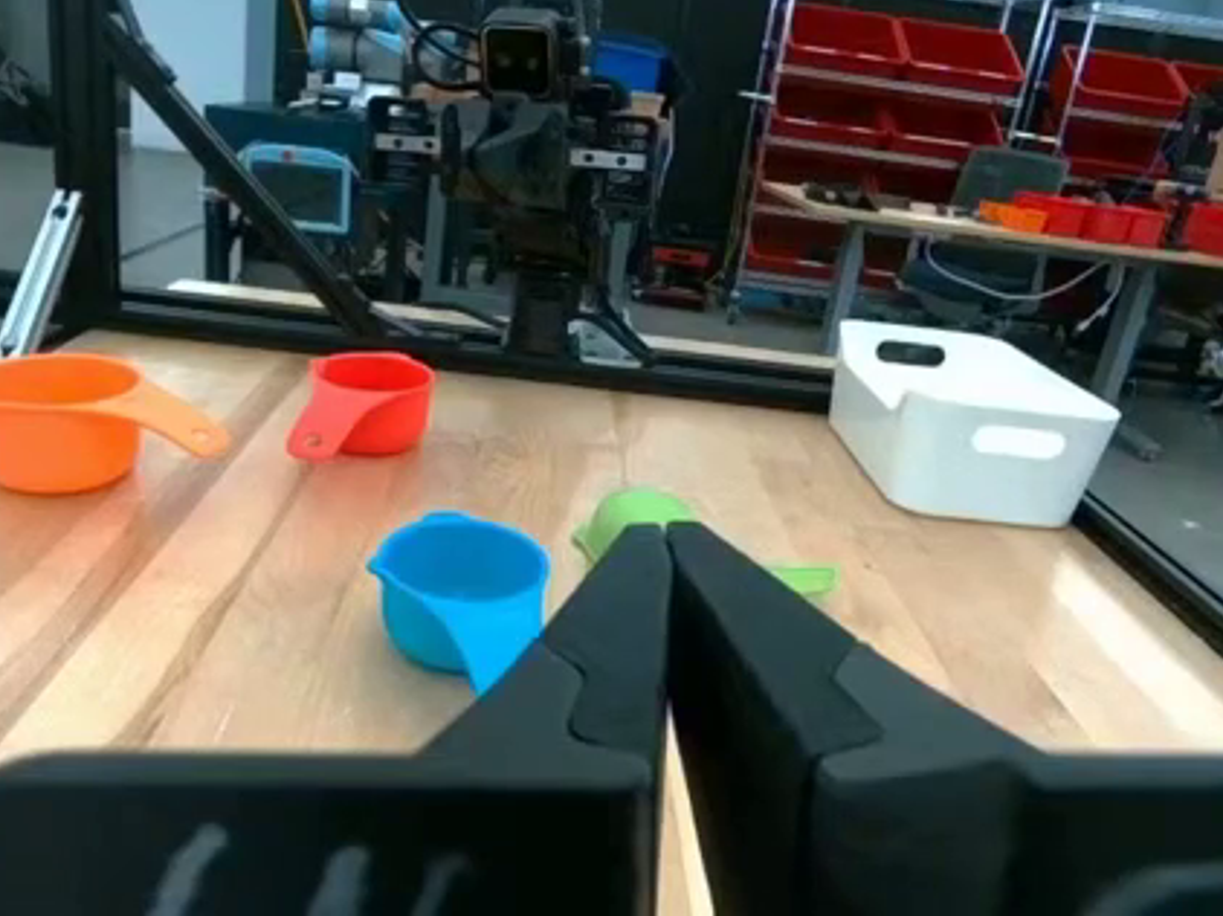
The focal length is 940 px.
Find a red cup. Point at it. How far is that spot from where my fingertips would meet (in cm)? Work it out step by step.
Where the fingertips would meet: pixel (657, 560), depth ≈ 10.9 cm
Red cup: pixel (372, 389), depth ≈ 54.1 cm
Forward = object depth − fingertip depth = 54.1 − 10.9 = 43.2 cm
Right of the fingertips ≈ -12.2 cm
Down from the fingertips ≈ -2.4 cm
Distance = √(forward² + right² + down²) = √(43.2² + (-12.2)² + (-2.4)²) = 45.0 cm
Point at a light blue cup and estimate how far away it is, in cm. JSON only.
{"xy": [462, 569], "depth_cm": 42.1}
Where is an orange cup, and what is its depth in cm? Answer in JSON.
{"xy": [62, 407], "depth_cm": 45.6}
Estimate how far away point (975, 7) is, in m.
3.92
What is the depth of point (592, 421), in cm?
67.2
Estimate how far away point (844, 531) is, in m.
0.55
